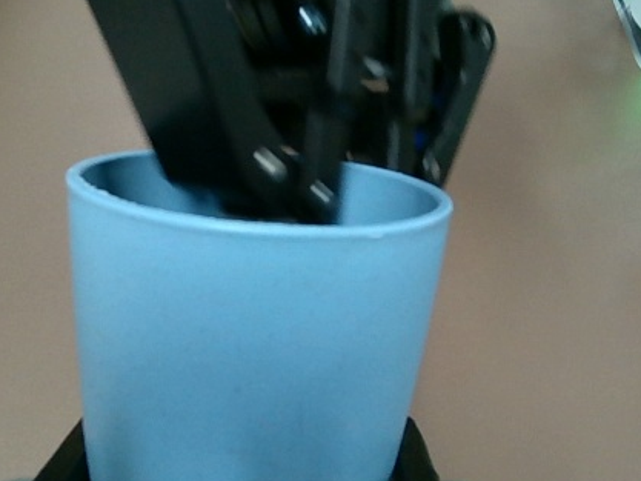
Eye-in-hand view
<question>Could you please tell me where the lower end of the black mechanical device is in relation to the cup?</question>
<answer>Inside the cup</answer>
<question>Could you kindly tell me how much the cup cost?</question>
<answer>Can't tell from the photo</answer>
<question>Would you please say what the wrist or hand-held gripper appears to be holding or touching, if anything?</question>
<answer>It appears to be holding a light blue cup between its black fingers.</answer>
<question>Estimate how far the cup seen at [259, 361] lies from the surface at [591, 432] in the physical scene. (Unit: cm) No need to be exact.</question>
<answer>That's roughly 48 centimetres.</answer>
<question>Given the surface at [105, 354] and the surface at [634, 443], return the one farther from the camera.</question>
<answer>The surface at [634, 443] is farther.</answer>
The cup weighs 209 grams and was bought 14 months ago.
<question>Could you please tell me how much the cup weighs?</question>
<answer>The cup weighs 209 grams.</answer>
